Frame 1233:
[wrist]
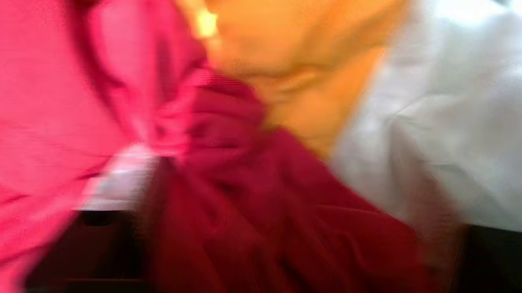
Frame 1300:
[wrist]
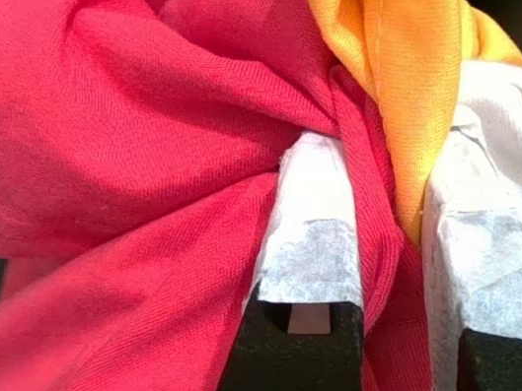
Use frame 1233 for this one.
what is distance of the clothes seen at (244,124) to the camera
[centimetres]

10.2 centimetres from the camera.

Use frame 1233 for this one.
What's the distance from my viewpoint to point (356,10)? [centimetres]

It's about 10.4 centimetres away.

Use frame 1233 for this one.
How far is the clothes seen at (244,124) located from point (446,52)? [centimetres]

I get 7.7 centimetres.

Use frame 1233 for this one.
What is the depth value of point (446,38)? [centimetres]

11.2 centimetres from the camera.

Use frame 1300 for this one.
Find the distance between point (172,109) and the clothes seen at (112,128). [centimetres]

About 1.2 centimetres, straight-line.

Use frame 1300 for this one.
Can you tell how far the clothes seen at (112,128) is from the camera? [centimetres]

Estimated at 12.7 centimetres.

